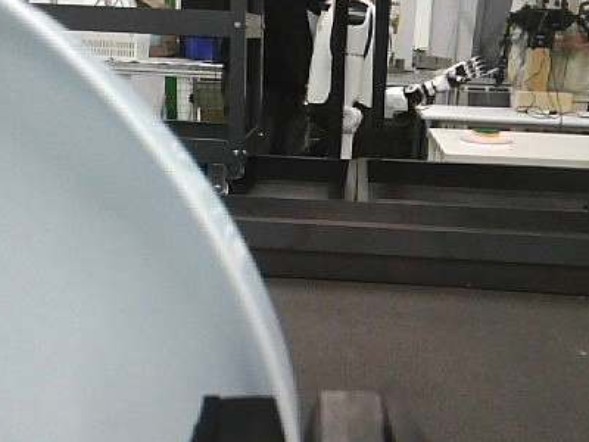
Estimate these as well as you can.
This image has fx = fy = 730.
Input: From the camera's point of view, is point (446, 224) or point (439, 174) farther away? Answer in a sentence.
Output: Of point (439, 174) and point (446, 224), the more remote from the camera is point (439, 174).
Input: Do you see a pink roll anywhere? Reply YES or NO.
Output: NO
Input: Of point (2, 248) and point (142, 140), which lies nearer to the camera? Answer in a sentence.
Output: Measured from the camera, the closer of point (2, 248) and point (142, 140) is point (142, 140).
